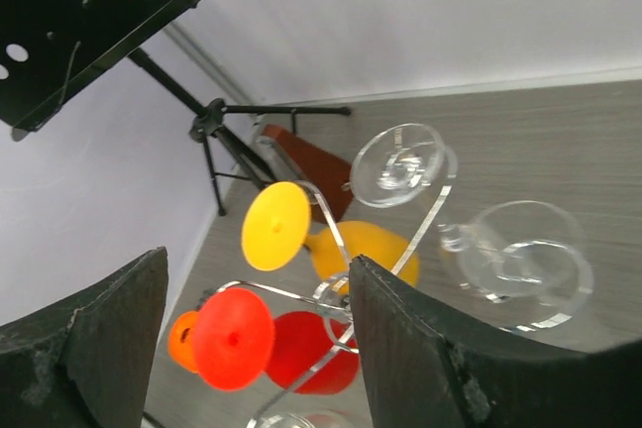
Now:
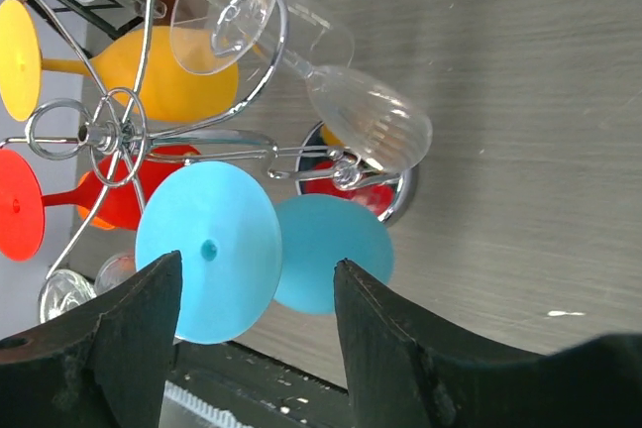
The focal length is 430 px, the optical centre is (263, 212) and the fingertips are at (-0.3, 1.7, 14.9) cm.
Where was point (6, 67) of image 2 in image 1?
[255, 226]
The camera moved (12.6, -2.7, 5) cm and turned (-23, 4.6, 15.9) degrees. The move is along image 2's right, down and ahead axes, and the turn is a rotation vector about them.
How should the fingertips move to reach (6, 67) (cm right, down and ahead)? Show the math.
Match in image 1: (255, 226)
Lens distortion: small
Without the rotation = (255, 226) rotated by (23, -4.6, -15.9) degrees = (198, 55)
Parallax in x = 198 − 6 = 192 px
Pixels from centre = 198 − 263 = -65 px
Depth = (focal length × move right − pixels from centre × move ahead) / parallax = (430 × 12.6 − (-65) × 5) / 192 = (5418 − (-325)) / 192 = 5743 / 192 = 29.9 cm
Right of the camera ≈ -18.1 cm
Down from the camera ≈ -10.2 cm
Offset = (right, down, depth) − fingertips = (-18.1, -10.2, 29.9) − (-0.3, 1.7, 14.9) = (-17.8, -11.9, 15.0) cm
Between the fingers? no
